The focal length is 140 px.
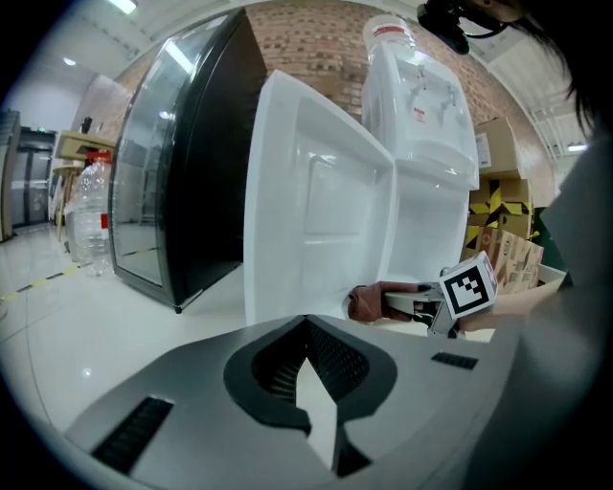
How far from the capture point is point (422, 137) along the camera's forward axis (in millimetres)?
224

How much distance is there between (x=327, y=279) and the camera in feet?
0.825

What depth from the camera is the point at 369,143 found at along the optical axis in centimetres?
19.2

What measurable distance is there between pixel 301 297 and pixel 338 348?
0.155 m

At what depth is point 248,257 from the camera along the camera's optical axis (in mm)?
125

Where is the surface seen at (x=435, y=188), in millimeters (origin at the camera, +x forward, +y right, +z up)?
(301, 346, 153)

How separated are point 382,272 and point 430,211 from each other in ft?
1.103

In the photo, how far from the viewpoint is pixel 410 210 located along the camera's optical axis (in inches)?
18.06

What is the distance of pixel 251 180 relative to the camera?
112 mm

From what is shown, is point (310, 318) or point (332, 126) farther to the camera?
point (332, 126)

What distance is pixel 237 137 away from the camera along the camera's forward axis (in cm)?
33.9

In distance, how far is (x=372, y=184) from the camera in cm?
27.6

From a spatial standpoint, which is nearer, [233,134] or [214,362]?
[214,362]

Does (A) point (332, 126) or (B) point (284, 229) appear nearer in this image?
(B) point (284, 229)

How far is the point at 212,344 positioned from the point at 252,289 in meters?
0.067

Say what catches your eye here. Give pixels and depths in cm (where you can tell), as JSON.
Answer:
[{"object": "black glass-fronted cabinet", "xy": [182, 163]}, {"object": "reddish-brown cloth", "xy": [366, 301], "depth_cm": 27.8}, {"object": "white water dispenser", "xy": [421, 124]}]

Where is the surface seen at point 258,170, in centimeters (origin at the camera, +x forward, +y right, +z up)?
(10.7, -4.0, 6.0)

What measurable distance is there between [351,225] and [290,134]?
0.189 m
